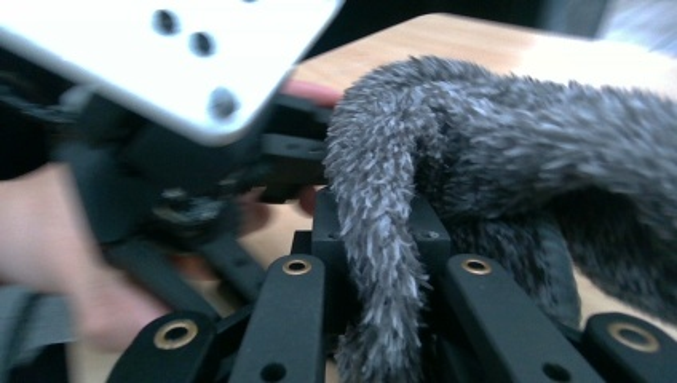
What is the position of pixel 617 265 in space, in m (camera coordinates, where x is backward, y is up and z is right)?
(-0.091, -0.020, 0.074)

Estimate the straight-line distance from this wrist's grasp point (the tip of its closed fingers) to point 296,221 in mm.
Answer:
159

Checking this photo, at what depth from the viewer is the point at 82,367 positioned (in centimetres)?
20.0

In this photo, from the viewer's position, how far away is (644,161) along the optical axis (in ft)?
0.247

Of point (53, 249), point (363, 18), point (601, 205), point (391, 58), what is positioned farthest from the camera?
point (363, 18)

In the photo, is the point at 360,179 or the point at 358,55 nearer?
the point at 360,179

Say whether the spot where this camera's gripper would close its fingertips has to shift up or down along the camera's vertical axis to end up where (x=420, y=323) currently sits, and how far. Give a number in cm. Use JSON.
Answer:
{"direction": "down", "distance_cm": 2.0}

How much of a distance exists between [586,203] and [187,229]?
0.365 ft

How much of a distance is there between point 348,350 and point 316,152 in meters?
0.082

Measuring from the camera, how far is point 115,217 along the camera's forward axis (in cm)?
9.2

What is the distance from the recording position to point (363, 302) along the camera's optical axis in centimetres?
7.2

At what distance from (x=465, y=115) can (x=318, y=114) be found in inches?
2.74

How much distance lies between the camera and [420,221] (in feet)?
0.272

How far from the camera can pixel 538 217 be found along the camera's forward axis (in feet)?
0.313

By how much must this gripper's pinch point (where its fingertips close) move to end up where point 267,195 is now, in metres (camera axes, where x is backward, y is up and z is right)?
(-0.051, 0.005, -0.042)

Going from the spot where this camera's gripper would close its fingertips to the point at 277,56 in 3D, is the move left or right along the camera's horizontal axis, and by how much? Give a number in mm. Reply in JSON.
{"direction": "left", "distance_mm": 21}

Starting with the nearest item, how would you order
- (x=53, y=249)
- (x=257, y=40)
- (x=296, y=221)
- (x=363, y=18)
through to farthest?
(x=257, y=40) < (x=53, y=249) < (x=296, y=221) < (x=363, y=18)

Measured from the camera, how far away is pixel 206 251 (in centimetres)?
10.5

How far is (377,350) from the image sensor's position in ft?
0.217

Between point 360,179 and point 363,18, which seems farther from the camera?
point 363,18

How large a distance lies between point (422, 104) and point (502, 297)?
2.24 inches

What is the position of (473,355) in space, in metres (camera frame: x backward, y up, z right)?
(-0.062, -0.030, 0.025)

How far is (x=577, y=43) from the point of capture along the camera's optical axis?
0.432 m

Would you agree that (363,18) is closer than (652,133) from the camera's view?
No

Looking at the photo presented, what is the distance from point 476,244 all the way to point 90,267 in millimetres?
123

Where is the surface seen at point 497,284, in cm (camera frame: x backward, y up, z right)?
(-6.4, -1.7, 3.0)

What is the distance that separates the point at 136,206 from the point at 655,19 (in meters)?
2.898
